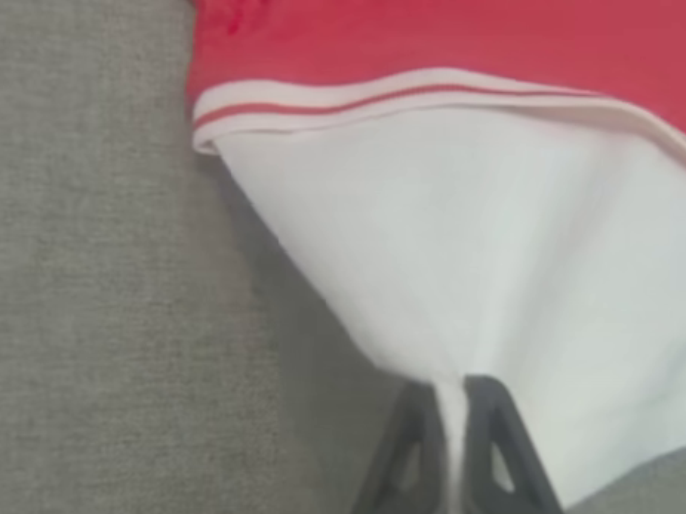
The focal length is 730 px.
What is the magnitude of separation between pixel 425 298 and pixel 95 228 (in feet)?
0.248

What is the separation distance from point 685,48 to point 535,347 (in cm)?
14.7

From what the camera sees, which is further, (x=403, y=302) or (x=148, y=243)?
(x=148, y=243)

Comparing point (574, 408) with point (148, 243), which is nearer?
point (574, 408)

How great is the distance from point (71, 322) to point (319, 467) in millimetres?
58

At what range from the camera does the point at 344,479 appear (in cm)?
15.8

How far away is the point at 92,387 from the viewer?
5.89 inches

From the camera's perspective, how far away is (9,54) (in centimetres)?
17.5

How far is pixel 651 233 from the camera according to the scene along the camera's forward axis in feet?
0.509

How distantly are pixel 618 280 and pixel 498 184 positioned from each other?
0.032 meters

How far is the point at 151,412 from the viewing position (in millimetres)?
151

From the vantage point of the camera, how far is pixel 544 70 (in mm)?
184

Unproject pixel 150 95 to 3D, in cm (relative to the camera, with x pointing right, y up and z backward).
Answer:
(-4.3, 3.6, -18.0)

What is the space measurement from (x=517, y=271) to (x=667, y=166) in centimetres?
6.2

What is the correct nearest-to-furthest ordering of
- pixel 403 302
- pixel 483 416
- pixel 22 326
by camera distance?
1. pixel 483 416
2. pixel 403 302
3. pixel 22 326

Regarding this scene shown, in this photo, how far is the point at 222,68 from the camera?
17.5 centimetres

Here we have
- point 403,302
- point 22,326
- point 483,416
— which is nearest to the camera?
point 483,416

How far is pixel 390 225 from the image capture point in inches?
5.45

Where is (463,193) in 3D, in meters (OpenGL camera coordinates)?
(0.024, 0.013, -0.146)

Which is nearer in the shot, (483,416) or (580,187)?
(483,416)

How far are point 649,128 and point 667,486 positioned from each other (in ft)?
0.308

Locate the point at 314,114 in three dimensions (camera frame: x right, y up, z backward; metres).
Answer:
(-0.005, 0.030, -0.162)

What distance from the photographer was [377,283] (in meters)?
0.128
